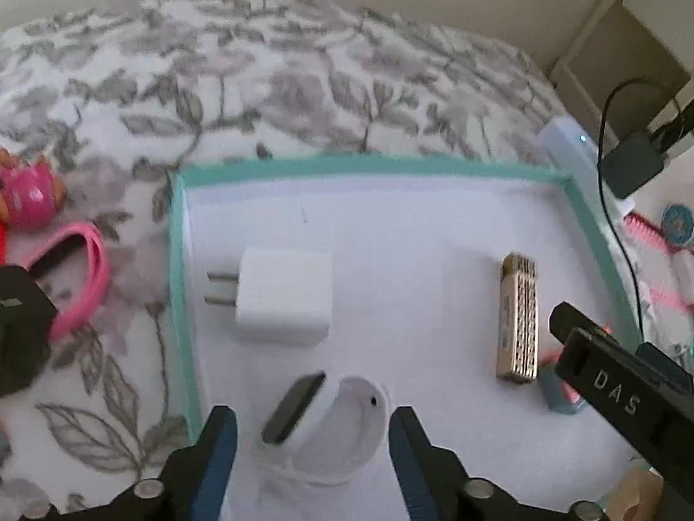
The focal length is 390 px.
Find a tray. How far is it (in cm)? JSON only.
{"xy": [180, 288], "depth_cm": 16.1}
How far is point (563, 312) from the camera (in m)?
0.170
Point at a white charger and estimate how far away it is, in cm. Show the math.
Pixel: (284, 298)
Endpoints: (265, 340), (272, 250)
Span in pixels = sqrt((272 - 265)^2 + (340 - 250)^2) = 90 px
Physical span: about 4.1 cm
Depth = focal length * physical span / span in pixels = 390 * 4.1 / 90 = 17.8 cm
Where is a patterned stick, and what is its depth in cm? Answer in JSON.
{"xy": [519, 326], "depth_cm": 19.6}
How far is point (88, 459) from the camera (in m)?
0.153
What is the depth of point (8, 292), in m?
0.128
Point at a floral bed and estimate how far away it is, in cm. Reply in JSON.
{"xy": [249, 68], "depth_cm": 25.3}
